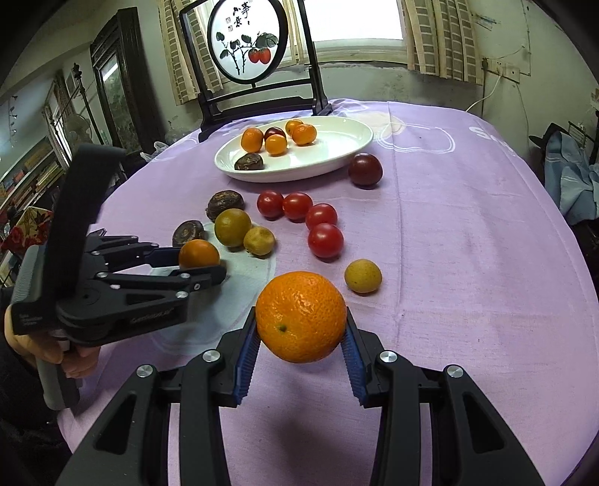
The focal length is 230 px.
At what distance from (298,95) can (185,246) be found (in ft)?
3.83

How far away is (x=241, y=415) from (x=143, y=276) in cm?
11.1

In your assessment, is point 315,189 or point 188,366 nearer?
point 188,366

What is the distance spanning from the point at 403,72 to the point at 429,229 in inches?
40.74

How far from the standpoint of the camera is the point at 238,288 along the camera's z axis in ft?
0.64

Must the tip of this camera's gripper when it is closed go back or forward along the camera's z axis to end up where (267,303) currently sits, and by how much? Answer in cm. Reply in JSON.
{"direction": "back", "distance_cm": 2.6}

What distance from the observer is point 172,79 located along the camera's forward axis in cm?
87.7

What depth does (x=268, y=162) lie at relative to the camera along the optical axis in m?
0.34

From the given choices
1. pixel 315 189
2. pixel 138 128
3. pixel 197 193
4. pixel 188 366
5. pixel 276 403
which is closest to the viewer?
pixel 188 366

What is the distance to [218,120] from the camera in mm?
585

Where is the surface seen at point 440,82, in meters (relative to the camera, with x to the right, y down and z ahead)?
(0.644, -0.795, 0.689)

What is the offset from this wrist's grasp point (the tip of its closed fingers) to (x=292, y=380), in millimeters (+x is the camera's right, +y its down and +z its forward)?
(-6, 45, 5)

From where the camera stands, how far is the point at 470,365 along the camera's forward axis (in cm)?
10.9

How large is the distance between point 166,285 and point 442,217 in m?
0.25

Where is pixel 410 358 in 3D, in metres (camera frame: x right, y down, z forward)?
(0.071, 0.067, 0.126)

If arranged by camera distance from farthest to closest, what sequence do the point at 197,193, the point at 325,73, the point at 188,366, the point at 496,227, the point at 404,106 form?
1. the point at 325,73
2. the point at 404,106
3. the point at 197,193
4. the point at 496,227
5. the point at 188,366

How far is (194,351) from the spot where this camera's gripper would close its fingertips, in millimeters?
96

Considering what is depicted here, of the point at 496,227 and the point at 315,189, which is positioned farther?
the point at 315,189

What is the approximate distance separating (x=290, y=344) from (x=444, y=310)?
120 millimetres

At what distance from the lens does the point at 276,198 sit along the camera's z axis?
0.787 feet

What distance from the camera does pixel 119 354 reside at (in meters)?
0.16

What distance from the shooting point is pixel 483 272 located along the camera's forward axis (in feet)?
0.49

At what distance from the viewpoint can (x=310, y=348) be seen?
0.09 meters

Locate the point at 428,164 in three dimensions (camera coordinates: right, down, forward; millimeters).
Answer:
(180, -128, 273)

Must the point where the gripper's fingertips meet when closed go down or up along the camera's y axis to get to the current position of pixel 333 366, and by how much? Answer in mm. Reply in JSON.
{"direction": "down", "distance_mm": 36}

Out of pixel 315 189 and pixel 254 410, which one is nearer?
pixel 254 410

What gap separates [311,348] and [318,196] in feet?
0.68
